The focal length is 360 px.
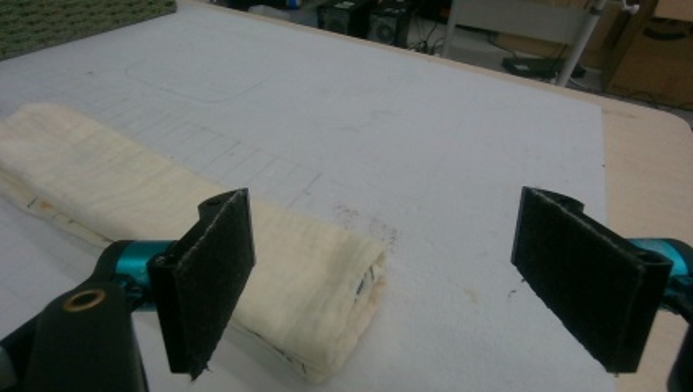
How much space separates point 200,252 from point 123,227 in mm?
142

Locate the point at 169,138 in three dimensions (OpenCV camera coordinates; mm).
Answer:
(-146, -47, 292)

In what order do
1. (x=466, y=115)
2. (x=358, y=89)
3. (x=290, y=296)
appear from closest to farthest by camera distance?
(x=290, y=296) < (x=466, y=115) < (x=358, y=89)

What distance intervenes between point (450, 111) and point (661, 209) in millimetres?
190

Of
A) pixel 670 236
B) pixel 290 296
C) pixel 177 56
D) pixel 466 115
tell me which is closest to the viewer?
pixel 290 296

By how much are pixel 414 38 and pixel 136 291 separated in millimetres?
2553

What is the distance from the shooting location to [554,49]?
2.18 meters

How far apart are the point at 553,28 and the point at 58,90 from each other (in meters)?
1.91

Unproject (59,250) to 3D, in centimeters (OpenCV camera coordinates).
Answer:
(-16.6, 3.2, 20.4)

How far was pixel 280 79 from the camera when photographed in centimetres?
38.3

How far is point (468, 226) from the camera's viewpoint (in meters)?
0.24

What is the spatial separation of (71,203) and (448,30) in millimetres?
1911

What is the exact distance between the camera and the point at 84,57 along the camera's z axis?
39.8 cm

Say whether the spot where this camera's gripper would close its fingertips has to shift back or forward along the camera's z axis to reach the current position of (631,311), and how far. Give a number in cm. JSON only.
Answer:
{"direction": "back", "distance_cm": 4.6}

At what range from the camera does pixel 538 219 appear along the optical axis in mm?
95

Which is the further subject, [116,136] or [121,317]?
[116,136]

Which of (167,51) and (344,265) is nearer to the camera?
(344,265)

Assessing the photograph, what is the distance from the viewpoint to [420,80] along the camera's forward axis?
1.315 feet

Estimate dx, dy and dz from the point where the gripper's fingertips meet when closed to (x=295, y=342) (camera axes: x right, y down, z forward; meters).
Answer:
(-0.030, 0.055, 0.036)

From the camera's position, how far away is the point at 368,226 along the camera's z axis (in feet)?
0.76

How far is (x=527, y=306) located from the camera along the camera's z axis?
0.639 feet

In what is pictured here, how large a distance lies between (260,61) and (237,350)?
1.127 feet

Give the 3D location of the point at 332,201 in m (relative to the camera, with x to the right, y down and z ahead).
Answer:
(-0.009, 0.004, 0.246)

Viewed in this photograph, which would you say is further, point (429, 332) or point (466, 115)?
point (466, 115)

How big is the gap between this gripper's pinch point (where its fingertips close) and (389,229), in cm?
12.1

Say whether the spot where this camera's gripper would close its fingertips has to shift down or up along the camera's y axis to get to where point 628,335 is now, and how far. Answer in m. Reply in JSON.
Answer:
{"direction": "down", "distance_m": 0.021}

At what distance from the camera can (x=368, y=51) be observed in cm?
45.9
